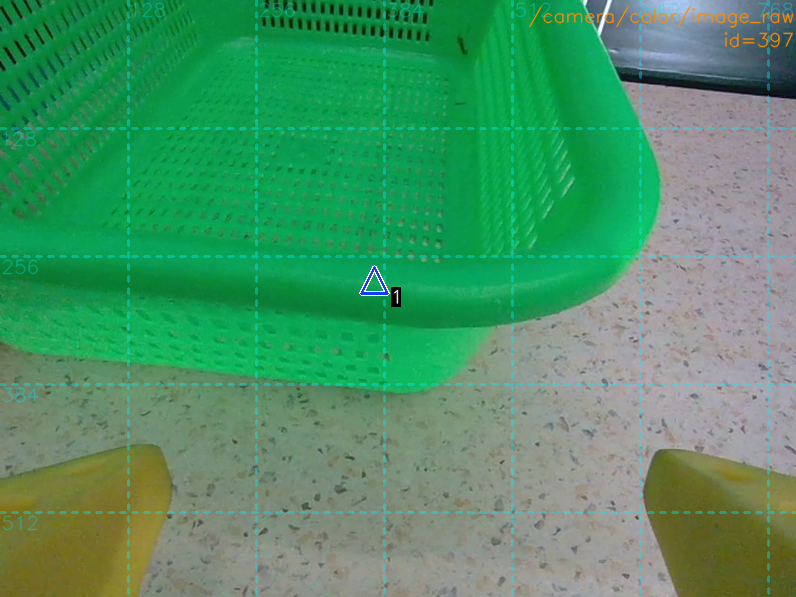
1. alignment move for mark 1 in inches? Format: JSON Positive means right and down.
{"right_in": -0.2, "down_in": -1.3}
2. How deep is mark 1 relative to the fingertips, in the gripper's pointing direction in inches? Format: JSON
{"estimate_in": 0.7}
